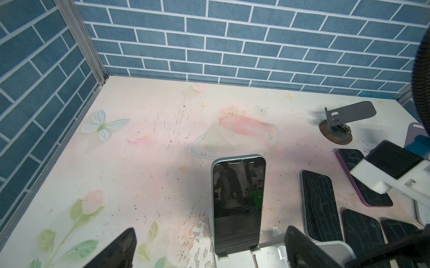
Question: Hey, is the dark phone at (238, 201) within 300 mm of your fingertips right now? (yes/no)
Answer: Yes.

